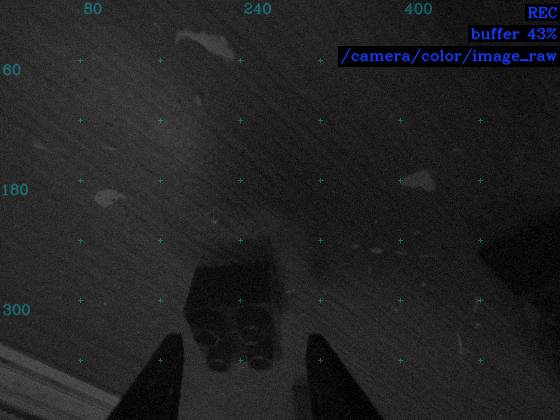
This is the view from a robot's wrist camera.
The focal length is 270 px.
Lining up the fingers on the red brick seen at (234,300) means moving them 0.8 centimeters to the left and 1.3 centimeters up.
